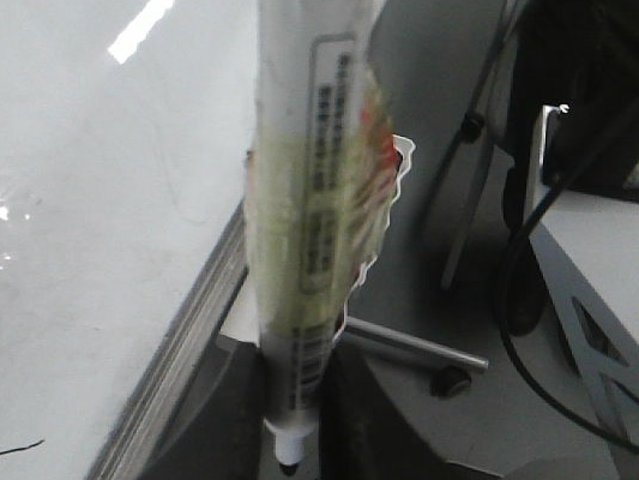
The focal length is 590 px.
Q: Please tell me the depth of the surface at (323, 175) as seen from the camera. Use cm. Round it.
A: 8 centimeters
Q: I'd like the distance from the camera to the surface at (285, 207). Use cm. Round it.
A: 8 centimeters
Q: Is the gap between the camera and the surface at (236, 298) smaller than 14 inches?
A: yes
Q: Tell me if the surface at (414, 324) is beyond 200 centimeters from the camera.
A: no
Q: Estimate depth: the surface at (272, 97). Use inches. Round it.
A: 3 inches
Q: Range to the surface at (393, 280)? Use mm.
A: 1261 millimeters
